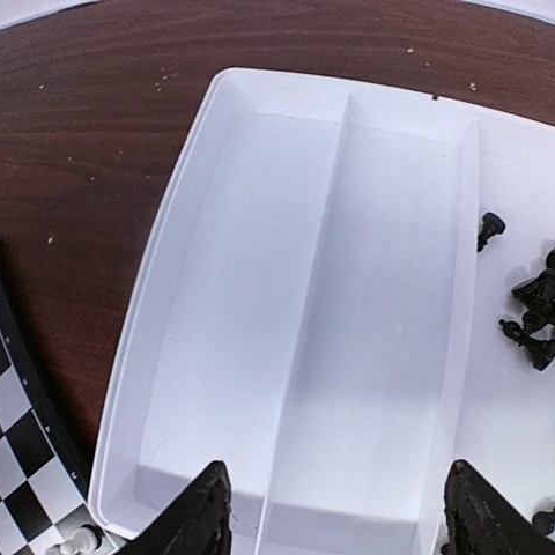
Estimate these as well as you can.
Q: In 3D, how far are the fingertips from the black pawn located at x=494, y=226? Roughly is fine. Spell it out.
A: eighteen centimetres
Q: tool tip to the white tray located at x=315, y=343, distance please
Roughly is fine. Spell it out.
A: twelve centimetres
